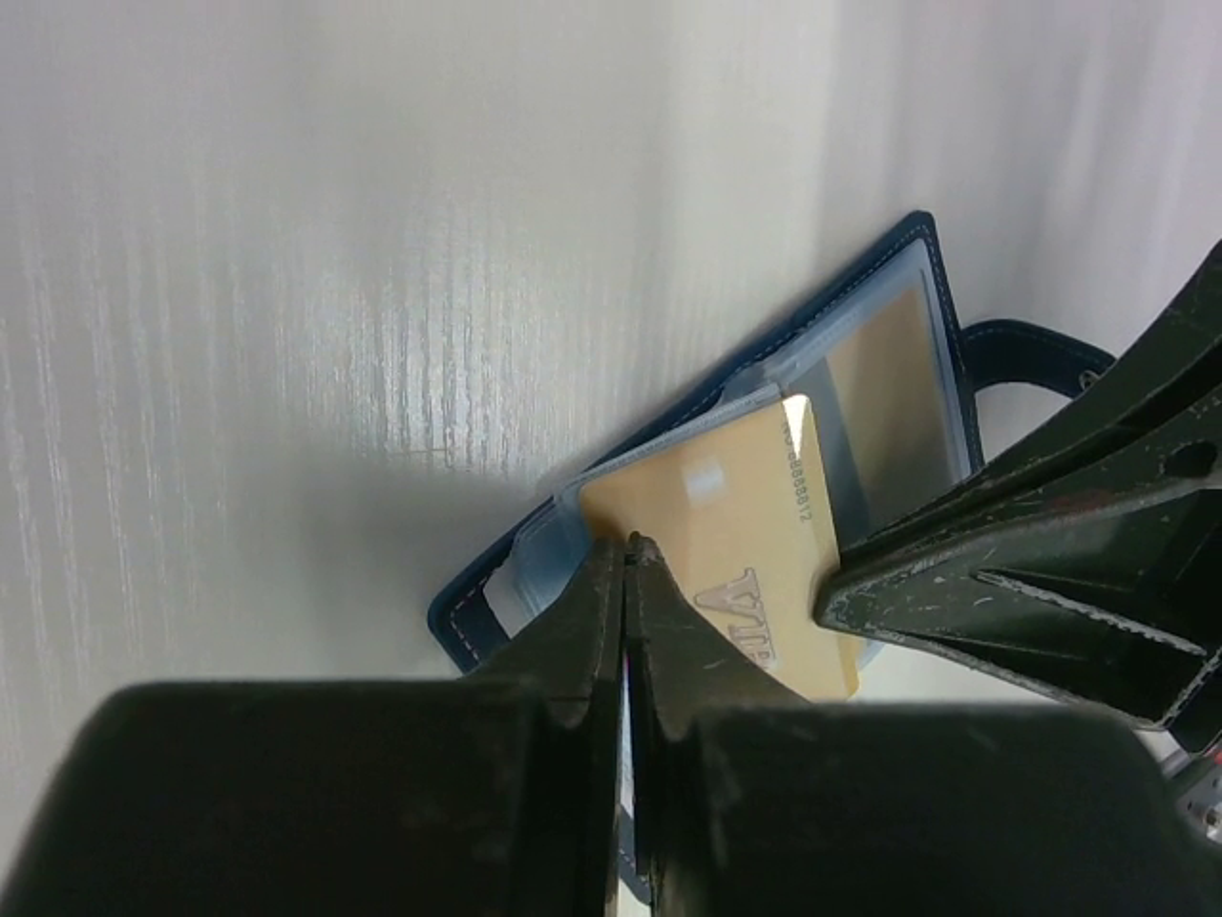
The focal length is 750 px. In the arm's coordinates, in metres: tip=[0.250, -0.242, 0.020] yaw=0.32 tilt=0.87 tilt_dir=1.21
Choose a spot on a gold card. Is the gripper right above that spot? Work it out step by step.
Gold card: pixel (732, 505)
Where the gripper would land: (600, 543)
Offset right in the image ≈ 0.026 m
Offset up in the image ≈ 0.006 m
Image right, in the arm's axes = (cos(yaw), sin(yaw)) = (cos(0.32), sin(0.32)) = (0.949, 0.315)
Image up, in the arm's axes = (-sin(yaw), cos(yaw)) = (-0.315, 0.949)
Move = offset right * image right + offset up * image up = 0.026 * (0.949, 0.315) + 0.006 * (-0.315, 0.949) = (0.023, 0.014) m
New position = tip + move = (0.250, -0.242) + (0.023, 0.014) = (0.273, -0.228) m
Length of the move = sqrt(0.023^2 + 0.014^2) = 0.027 m
Lined up (within 0.02 m)? 0.027 >= 0.02, so no
